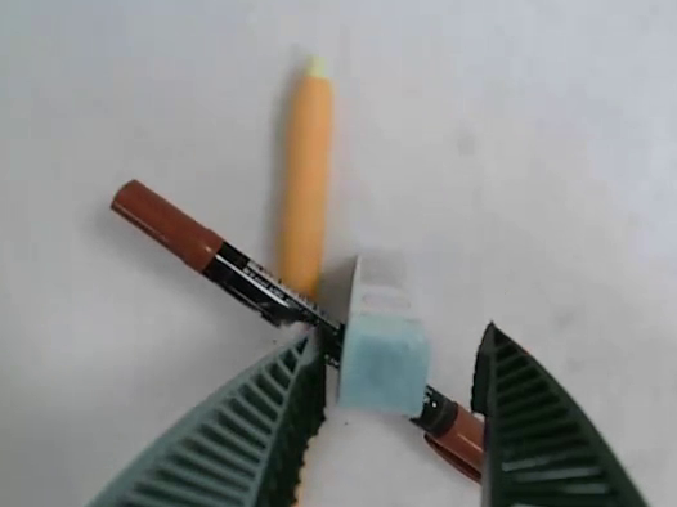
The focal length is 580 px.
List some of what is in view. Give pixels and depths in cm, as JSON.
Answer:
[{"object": "pale blue eraser", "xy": [380, 350], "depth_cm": 11.6}, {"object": "orange pencil", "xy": [305, 179], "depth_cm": 15.8}, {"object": "white table", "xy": [592, 88], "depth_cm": 14.9}, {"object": "black marker", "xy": [213, 248], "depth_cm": 15.2}]

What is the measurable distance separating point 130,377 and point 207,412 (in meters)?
0.08

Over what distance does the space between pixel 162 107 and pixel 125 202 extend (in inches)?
1.08

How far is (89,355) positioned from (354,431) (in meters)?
0.08

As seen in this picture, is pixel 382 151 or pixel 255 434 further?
pixel 382 151

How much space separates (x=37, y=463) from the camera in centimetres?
18.4

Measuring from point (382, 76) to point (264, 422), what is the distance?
9.4 centimetres

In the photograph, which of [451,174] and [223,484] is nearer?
[223,484]

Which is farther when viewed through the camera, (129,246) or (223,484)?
(129,246)

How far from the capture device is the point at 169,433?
99 mm

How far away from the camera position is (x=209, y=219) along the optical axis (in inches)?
6.44

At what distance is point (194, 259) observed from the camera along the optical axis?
152 millimetres

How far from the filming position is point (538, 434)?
98 mm

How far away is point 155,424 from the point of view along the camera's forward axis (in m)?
0.18

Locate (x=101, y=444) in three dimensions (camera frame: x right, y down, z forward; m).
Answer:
(-0.072, 0.058, 0.181)

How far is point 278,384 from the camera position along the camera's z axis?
11.7cm

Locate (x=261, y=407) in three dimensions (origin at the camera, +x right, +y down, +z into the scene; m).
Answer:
(-0.014, 0.028, 0.109)

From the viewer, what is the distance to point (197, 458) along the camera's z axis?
9.4 cm
